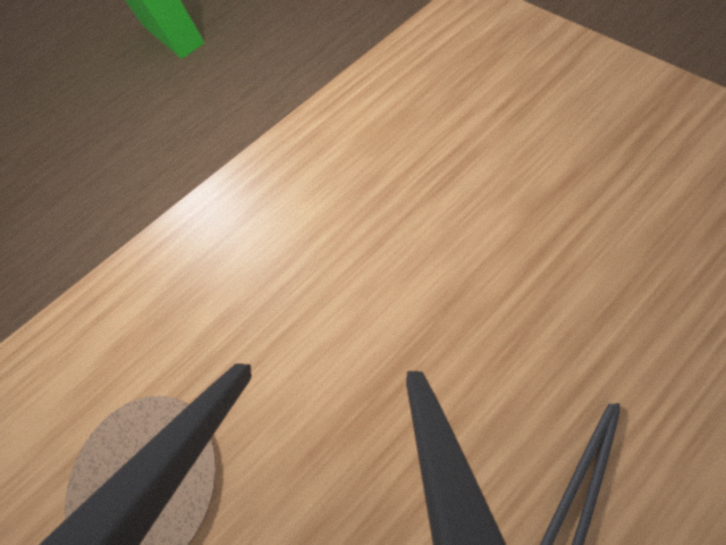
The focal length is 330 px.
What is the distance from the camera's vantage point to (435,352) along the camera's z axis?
19.8cm

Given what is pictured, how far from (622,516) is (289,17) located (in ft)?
5.55

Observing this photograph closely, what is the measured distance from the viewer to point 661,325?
18.8 cm

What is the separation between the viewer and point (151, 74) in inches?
52.08

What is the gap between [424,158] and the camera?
249mm

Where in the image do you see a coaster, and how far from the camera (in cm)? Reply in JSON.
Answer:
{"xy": [124, 444], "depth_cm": 19.9}

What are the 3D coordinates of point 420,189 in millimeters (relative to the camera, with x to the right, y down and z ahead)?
(41, -60, 240)

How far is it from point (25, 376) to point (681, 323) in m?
0.41

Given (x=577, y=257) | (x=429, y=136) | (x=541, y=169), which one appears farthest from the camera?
(x=429, y=136)

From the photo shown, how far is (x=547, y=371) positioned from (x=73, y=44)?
2.16m

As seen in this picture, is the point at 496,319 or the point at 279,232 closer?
the point at 496,319

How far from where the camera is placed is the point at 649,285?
196mm

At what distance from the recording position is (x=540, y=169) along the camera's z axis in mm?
233

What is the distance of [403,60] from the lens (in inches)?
11.36

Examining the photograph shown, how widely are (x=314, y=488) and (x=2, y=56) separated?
2356mm

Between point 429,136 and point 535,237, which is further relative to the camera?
point 429,136

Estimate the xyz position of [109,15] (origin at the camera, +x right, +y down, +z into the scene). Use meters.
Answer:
(-1.155, -1.170, 1.514)

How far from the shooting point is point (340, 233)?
0.23 meters
